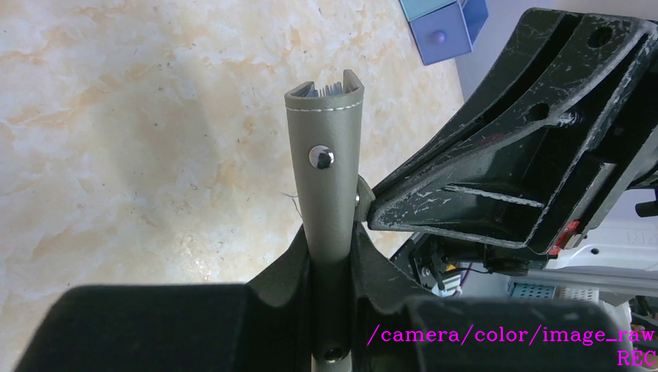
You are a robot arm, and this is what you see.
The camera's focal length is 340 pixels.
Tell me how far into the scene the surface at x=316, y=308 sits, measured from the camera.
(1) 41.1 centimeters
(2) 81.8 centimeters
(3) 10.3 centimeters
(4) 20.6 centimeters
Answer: 3
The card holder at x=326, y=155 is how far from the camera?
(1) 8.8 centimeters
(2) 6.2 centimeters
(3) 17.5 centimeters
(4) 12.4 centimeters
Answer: 1
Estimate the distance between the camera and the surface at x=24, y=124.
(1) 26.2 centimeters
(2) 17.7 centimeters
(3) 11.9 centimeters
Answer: 2
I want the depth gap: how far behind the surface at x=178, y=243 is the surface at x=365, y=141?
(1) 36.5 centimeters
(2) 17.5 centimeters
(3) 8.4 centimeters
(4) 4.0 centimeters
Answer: 2
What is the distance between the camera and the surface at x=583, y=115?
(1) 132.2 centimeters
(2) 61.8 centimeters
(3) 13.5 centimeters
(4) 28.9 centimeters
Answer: 3
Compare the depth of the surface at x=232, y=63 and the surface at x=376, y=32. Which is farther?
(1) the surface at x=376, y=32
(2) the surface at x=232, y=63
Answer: 1
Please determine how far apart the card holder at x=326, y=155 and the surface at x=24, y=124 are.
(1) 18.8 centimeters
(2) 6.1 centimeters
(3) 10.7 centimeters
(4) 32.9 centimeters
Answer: 1
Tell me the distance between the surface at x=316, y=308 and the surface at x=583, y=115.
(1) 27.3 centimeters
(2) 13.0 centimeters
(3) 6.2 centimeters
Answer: 2
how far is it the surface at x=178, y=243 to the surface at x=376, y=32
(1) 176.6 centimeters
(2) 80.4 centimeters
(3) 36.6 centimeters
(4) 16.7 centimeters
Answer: 3
